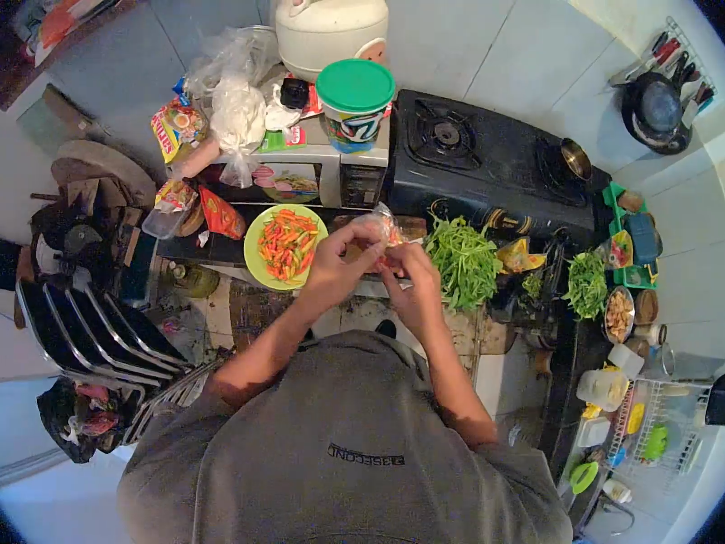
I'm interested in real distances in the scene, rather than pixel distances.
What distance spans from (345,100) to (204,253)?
1337mm

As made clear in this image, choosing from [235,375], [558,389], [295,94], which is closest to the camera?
[235,375]

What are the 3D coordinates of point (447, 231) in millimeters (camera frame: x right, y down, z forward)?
(206, -99, 652)

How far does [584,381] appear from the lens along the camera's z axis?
70.5cm

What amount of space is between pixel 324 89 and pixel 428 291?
31.0 centimetres

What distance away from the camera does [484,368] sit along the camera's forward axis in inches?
58.23

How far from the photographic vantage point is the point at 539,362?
4.494ft

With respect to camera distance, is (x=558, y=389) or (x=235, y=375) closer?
(x=235, y=375)

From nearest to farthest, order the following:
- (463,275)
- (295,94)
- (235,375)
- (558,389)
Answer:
1. (235,375)
2. (295,94)
3. (463,275)
4. (558,389)

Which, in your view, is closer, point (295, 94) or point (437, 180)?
point (295, 94)

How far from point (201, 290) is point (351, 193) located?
1.18 metres

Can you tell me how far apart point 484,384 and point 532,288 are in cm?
102.3

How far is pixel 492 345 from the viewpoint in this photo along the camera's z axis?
1.48 meters

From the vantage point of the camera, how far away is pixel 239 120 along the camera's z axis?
39.8 cm

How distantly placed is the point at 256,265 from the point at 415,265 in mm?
453

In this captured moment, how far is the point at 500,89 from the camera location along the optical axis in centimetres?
68.2

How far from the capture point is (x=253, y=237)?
67.9cm

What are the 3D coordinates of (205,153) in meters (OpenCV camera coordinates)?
(-0.299, -0.226, 0.438)

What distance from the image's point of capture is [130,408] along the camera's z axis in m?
0.60

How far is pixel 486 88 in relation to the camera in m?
0.69

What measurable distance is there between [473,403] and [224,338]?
57.06 inches

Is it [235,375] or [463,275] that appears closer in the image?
[235,375]

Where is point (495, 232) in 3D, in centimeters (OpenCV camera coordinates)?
(37.3, -10.9, 71.7)
